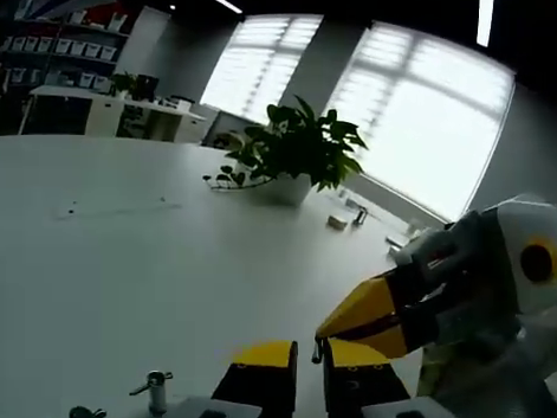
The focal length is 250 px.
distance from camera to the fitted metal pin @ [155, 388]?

About 126 millimetres

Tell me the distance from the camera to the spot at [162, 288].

About 296 millimetres

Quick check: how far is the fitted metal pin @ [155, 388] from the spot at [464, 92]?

About 2843 millimetres

